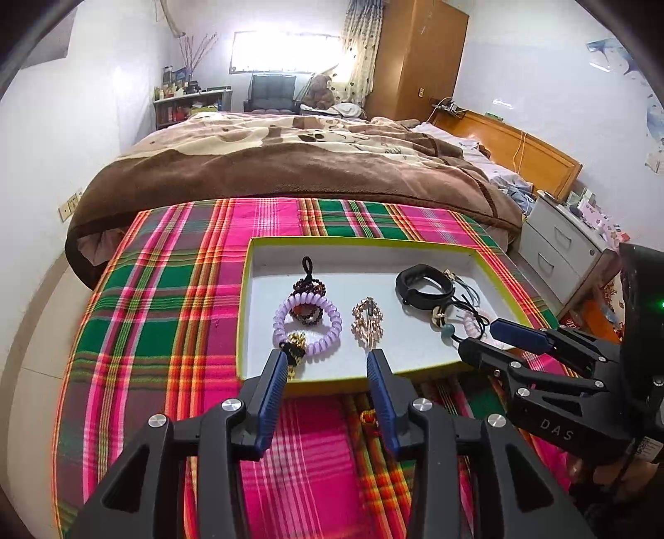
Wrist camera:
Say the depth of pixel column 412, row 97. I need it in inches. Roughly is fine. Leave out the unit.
65
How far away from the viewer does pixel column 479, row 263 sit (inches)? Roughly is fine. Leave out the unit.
11
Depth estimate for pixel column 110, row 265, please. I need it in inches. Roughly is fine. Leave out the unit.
9
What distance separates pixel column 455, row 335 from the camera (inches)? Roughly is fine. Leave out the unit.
8
